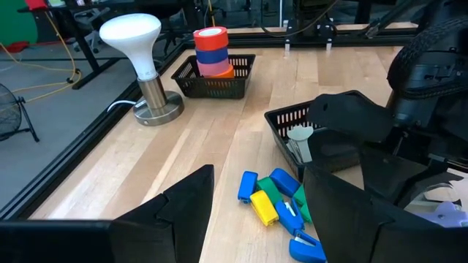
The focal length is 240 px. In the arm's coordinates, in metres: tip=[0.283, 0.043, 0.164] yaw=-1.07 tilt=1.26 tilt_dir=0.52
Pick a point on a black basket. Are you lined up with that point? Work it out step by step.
Black basket: pixel (321, 139)
Spot straight below the gripper: below the image
Error right in the image ≈ 0.112 m
Error up in the image ≈ 0.219 m
Image right, in the arm's axes = (cos(yaw), sin(yaw)) = (cos(-1.07), sin(-1.07)) = (0.480, -0.877)
Image up, in the arm's axes = (-sin(yaw), cos(yaw)) = (0.877, 0.480)
Move = error right · image right + error up · image up = 0.112 · (0.480, -0.877) + 0.219 · (0.877, 0.480) = (0.246, 0.007) m
Target = tip + move = (0.283, 0.043) + (0.246, 0.007) = (0.529, 0.050) m
Length of the move = √(0.246² + 0.007²) = 0.246 m
Lined up (within 0.02 m)? 0.246 ≥ 0.02, so no
